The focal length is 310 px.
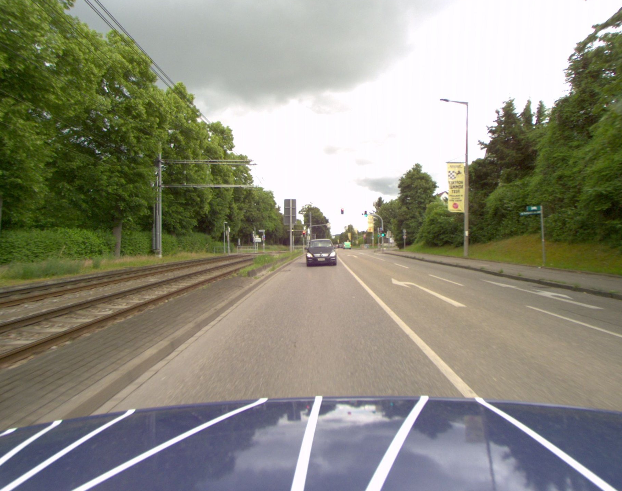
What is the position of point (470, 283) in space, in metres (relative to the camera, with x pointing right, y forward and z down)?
(5.77, 11.15, 1.36)

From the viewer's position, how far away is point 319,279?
43.2ft

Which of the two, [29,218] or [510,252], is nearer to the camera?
[29,218]

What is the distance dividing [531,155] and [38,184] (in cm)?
3104

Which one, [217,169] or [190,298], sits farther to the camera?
[217,169]

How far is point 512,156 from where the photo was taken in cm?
2188

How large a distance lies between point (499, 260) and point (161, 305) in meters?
17.7

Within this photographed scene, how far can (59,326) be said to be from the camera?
6.63 meters

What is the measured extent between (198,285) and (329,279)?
5096mm

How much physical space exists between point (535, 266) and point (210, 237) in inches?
1195

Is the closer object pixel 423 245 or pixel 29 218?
pixel 29 218

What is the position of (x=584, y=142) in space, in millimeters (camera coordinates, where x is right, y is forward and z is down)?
(14713, 16330, -5510)

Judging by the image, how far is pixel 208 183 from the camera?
2997 centimetres

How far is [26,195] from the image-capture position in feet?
46.6

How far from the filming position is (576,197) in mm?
15814

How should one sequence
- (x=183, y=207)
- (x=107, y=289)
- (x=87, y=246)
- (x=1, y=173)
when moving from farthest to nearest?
(x=183, y=207) → (x=87, y=246) → (x=1, y=173) → (x=107, y=289)

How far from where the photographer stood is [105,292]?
10.8 meters

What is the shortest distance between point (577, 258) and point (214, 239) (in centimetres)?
3254

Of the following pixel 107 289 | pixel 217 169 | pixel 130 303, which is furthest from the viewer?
pixel 217 169

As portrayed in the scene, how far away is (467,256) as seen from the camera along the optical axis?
70.6ft

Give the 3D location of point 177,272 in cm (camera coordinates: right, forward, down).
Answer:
(-713, 1693, 144)

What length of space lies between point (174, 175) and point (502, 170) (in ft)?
88.6

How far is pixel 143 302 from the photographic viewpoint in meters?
8.95
